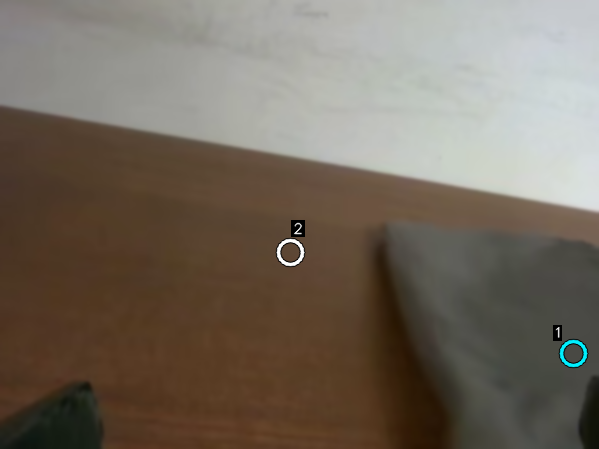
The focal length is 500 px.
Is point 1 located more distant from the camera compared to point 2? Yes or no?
no
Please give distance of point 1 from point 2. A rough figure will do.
0.24 meters
